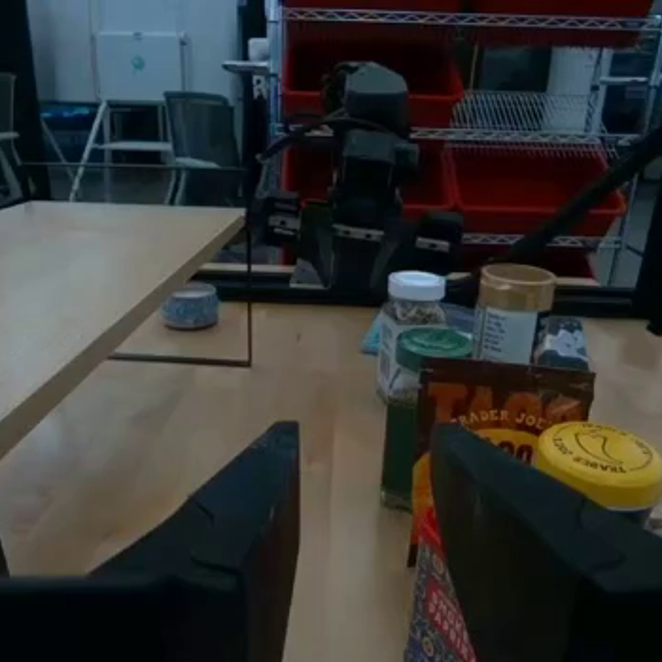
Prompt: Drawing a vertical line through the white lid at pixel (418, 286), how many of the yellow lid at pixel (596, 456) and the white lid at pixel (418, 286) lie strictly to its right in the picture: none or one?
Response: One

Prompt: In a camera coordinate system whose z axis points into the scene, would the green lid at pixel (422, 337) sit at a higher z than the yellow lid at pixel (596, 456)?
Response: Yes

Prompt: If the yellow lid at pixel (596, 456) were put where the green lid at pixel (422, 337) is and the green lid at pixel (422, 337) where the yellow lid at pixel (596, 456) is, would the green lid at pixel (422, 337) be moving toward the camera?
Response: Yes

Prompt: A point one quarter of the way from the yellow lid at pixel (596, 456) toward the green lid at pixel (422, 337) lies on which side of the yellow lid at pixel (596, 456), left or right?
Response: Left

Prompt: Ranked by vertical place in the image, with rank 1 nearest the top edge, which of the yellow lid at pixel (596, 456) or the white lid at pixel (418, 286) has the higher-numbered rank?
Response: The yellow lid

